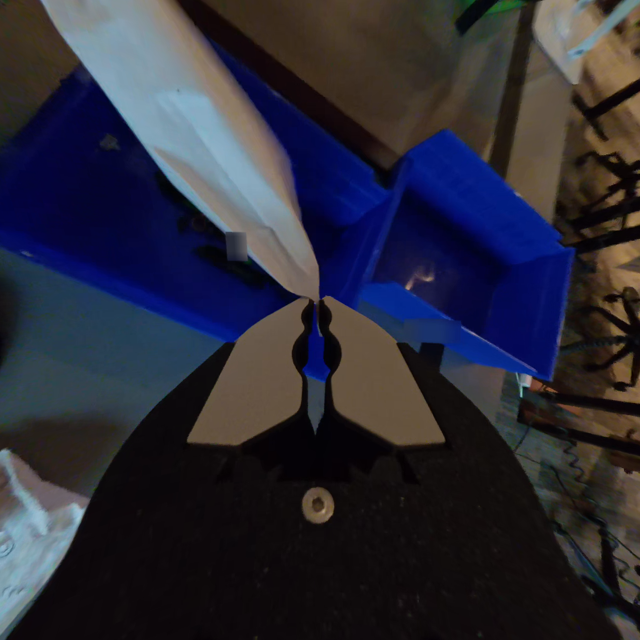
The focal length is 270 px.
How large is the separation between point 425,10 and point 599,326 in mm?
2409

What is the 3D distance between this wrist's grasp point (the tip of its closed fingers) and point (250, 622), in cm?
11.8

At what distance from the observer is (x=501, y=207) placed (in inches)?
14.79

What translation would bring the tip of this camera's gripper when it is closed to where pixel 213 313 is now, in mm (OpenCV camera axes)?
(-114, 3, 148)

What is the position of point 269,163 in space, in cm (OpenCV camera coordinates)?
(-2.0, -6.2, 10.7)

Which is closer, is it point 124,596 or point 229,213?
point 124,596

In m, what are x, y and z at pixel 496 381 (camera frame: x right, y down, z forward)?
(0.305, 0.107, 0.465)

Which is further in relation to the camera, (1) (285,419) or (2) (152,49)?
(2) (152,49)

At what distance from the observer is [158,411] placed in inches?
2.79

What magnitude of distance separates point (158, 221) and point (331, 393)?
28.8 centimetres

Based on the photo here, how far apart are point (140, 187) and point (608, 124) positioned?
356.9 centimetres

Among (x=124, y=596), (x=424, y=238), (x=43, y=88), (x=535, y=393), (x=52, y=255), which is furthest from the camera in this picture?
(x=535, y=393)

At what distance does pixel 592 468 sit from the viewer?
1730 mm

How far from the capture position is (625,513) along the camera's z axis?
6.038 ft

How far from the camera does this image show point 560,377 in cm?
168.1

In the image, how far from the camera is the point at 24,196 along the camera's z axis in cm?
21.4

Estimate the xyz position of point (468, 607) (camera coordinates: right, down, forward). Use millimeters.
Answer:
(21, 41, 39)

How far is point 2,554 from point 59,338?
0.163 meters

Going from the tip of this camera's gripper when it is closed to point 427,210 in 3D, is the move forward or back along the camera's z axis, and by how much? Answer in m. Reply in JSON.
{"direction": "forward", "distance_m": 0.276}

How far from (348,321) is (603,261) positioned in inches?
113.39

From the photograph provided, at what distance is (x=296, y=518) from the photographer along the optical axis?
48 millimetres

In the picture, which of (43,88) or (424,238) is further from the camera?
(424,238)

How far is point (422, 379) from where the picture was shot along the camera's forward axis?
8.0cm

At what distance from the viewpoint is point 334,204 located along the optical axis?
1.045ft

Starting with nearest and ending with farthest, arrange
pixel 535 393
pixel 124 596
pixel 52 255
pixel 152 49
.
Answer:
pixel 124 596
pixel 152 49
pixel 52 255
pixel 535 393

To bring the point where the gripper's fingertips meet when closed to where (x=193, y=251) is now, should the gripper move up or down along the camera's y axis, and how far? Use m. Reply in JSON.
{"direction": "up", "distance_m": 0.063}

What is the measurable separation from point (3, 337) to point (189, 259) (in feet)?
0.530
